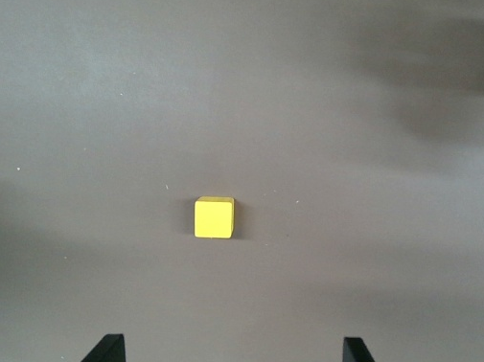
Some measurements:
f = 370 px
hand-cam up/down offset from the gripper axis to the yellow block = up by 1.9 cm
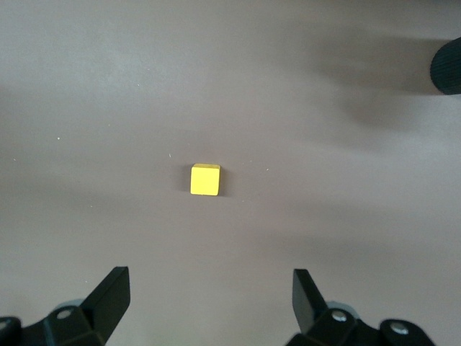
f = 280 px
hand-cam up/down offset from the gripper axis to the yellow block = up by 1.9 cm
